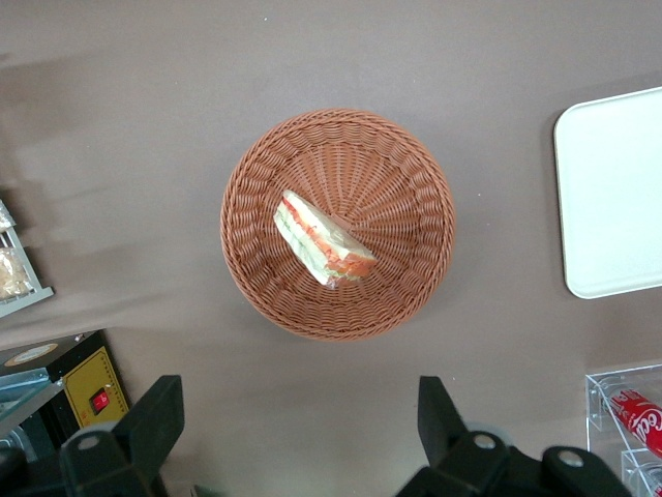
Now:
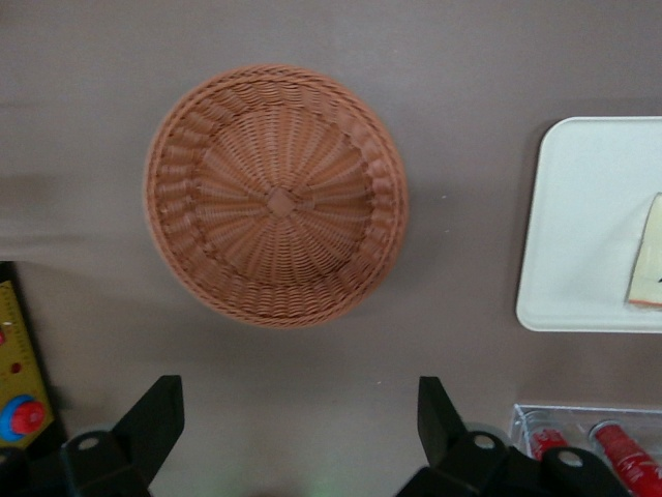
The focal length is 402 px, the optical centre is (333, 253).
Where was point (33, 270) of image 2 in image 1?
[123, 333]
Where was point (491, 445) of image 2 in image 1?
on the gripper
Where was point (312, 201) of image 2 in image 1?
[366, 220]
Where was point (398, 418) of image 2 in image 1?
[479, 411]
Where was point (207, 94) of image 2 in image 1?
[266, 146]
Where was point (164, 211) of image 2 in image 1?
[240, 253]
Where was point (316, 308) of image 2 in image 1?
[387, 314]
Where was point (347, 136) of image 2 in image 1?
[386, 158]
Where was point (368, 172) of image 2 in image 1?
[410, 185]
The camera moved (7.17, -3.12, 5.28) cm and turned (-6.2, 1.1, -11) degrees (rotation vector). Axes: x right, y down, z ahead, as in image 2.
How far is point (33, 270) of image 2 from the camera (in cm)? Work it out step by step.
Match in image 1: (123, 333)
Lens distortion: small
With the camera's turn undone = (123, 333) rotated by (6.2, -1.1, 11) degrees = (108, 247)
Parallax in x = 108 - 33 = 75 px
Pixels from centre = 108 - 333 = -225 px
Depth = (focal length * move right - pixels from centre * move ahead) / parallax = (402 * 7.17 - (-225) * 5.28) / 75 = (2882.34 - (-1188)) / 75 = 4070.34 / 75 = 54.3 cm
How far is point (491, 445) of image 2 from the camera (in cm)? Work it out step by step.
Match in image 1: it moves with the camera, so can't triangulate
Depth by eye: about 10.1 cm
